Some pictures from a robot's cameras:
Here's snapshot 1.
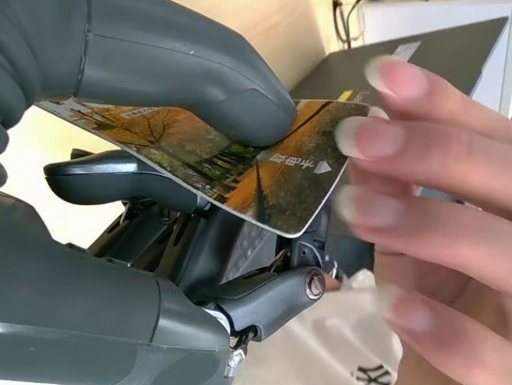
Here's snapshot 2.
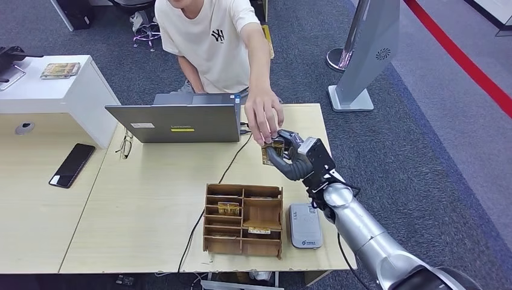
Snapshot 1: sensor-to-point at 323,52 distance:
25 in
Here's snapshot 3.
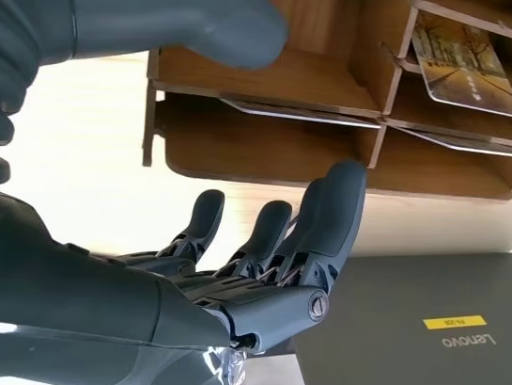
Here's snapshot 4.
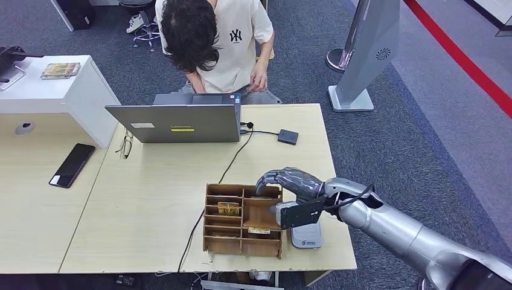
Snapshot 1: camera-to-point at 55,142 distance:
13 in
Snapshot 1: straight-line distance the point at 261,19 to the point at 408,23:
11 in
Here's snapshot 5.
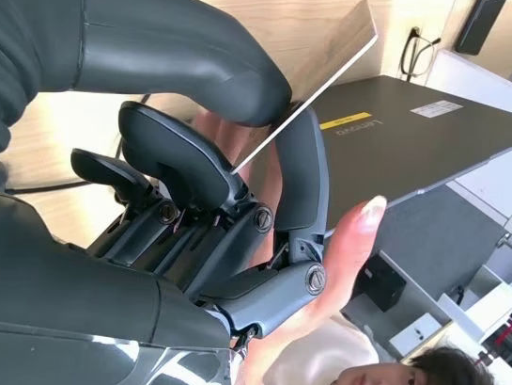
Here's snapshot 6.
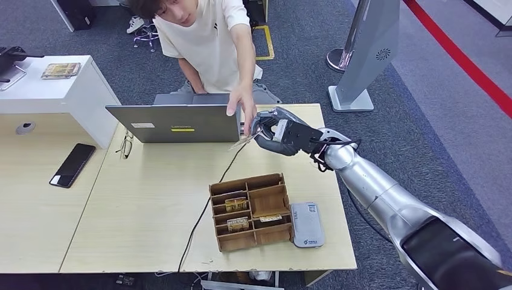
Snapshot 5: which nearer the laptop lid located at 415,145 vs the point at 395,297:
the laptop lid located at 415,145
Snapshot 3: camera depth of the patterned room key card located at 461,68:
7 in
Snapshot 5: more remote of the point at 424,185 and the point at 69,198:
the point at 69,198
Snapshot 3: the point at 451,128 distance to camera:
8 in
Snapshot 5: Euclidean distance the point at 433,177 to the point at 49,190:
15 in
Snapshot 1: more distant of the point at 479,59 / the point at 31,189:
the point at 479,59
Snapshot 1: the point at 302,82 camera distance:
23 in
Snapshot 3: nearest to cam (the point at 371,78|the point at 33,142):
the point at 371,78
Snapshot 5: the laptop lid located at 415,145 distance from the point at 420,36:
12 in
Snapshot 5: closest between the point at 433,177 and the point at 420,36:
the point at 433,177
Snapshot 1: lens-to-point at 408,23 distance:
25 in
